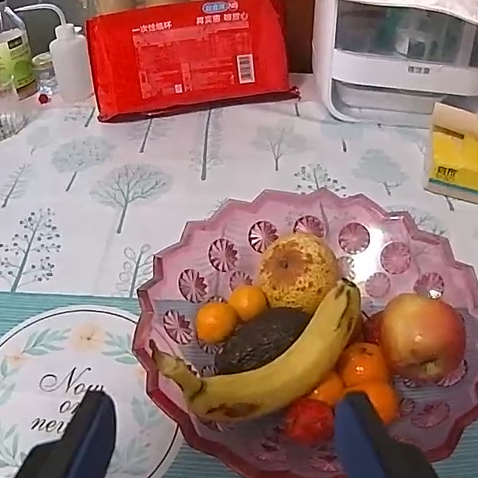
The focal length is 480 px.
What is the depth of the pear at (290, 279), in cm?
39.4
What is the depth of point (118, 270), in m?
0.471
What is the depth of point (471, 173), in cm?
50.1
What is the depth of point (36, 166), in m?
0.604
